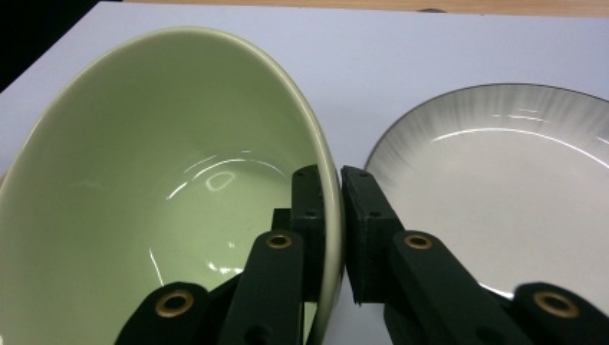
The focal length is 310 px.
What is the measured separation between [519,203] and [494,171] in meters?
0.025

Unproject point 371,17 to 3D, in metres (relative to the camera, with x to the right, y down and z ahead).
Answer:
(0.072, -0.165, 0.333)

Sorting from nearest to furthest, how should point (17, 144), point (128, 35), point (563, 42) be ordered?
point (563, 42)
point (17, 144)
point (128, 35)

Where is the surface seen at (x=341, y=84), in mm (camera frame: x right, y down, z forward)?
(35, -83, 293)

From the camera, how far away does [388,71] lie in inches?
11.29

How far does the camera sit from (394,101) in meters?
0.267

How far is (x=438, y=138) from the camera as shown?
22.6 centimetres

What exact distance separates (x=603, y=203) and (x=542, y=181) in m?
0.031

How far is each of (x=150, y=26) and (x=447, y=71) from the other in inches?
16.29

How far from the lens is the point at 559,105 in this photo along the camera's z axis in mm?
200

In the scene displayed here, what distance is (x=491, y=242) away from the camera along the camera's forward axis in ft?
0.621

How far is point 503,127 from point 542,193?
50mm

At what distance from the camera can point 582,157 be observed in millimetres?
194

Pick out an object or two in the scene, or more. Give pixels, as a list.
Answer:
- green bowl (157, 187)

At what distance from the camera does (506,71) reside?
0.254m

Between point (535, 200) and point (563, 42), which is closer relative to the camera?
point (535, 200)

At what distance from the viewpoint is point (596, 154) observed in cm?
19.1

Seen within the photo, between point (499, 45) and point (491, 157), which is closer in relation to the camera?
point (491, 157)
